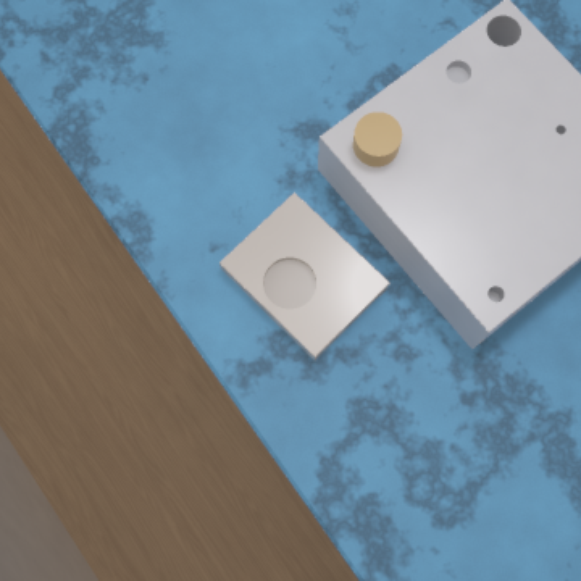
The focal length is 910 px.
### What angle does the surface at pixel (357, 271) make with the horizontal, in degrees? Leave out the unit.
0

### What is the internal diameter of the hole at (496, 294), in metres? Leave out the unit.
0.009

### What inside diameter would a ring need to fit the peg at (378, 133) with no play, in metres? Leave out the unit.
0.027

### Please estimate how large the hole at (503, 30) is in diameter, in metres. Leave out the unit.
0.021

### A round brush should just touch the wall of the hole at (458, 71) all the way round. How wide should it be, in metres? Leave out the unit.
0.015

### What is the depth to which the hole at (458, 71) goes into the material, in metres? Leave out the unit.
0.007

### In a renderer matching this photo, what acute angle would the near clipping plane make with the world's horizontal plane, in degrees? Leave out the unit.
14

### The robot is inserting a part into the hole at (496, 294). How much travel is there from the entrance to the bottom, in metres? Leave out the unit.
0.012

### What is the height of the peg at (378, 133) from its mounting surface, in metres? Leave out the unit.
0.015

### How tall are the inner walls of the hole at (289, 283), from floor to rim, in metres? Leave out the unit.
0.005

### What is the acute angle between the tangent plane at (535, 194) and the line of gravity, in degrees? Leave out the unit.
90

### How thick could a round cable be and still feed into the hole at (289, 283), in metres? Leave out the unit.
0.031

